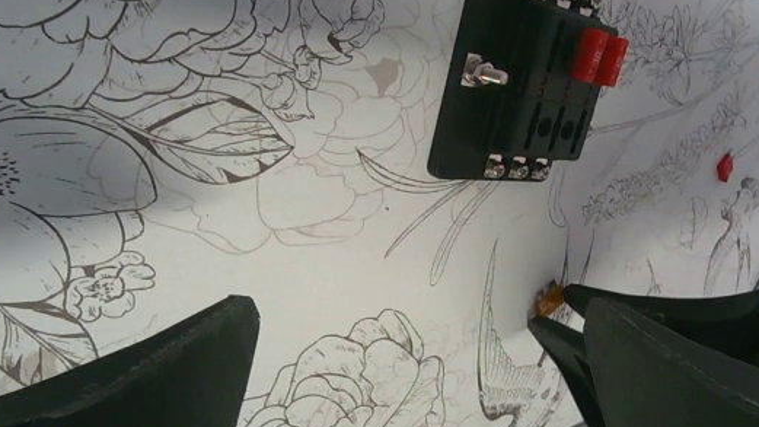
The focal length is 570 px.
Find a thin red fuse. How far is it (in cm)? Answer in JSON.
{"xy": [593, 40], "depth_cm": 21.3}
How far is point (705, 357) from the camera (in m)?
0.10
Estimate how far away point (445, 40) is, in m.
0.21
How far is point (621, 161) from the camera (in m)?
0.31
